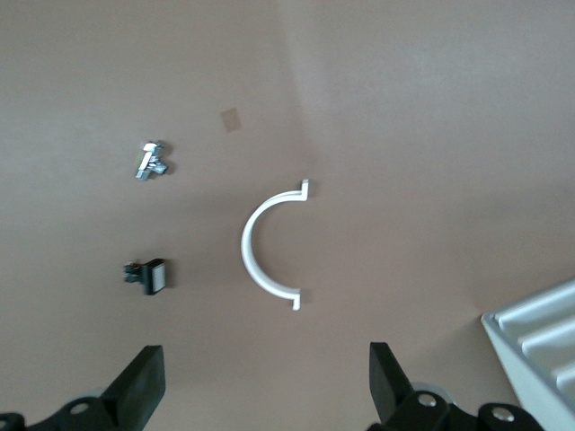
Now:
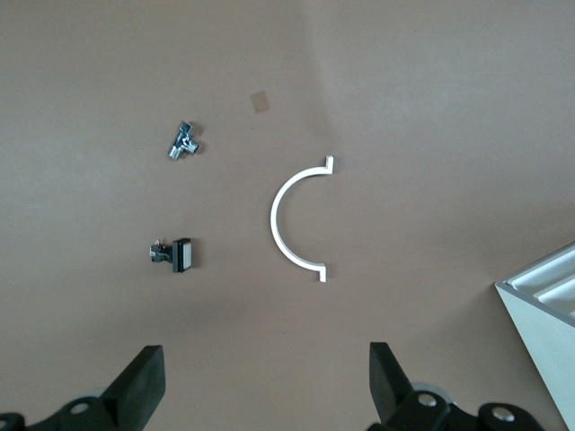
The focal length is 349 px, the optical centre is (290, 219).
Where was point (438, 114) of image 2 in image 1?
[428, 135]
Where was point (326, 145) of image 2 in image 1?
[302, 168]
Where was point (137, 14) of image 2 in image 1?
[97, 23]
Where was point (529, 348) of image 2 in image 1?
[514, 384]
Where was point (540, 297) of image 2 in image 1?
[524, 344]
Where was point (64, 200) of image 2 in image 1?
[35, 218]
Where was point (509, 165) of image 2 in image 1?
[506, 193]
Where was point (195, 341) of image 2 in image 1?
[170, 358]
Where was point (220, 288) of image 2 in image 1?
[194, 309]
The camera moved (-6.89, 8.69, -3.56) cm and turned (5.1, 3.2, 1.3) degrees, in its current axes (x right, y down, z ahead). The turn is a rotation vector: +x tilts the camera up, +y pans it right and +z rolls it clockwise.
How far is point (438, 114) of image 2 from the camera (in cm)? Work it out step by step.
In image 1: (428, 135)
Lens distortion: small
Without the rotation = (428, 135) rotated by (-5.1, -3.2, -1.3) degrees = (402, 166)
Disparity in y = 166 - 114 = 52 px
Pixels from centre = 166 - 219 = -53 px
Depth = (focal length · move down - pixels from centre · move ahead) / disparity = (349 · 8.69 - (-53) · (-3.56)) / 52 = (3032.81 - 188.68) / 52 = 2844.13 / 52 = 54.7 cm
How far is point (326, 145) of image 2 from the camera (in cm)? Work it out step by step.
In image 1: (302, 168)
Lens distortion: small
Without the rotation = (302, 168) rotated by (-5.1, -3.2, -1.3) degrees = (282, 199)
Disparity in y = 199 - 145 = 54 px
Pixels from centre = 199 - 219 = -20 px
Depth = (focal length · move down - pixels from centre · move ahead) / disparity = (349 · 8.69 - (-20) · (-3.56)) / 54 = (3032.81 - 71.2) / 54 = 2961.61 / 54 = 54.8 cm
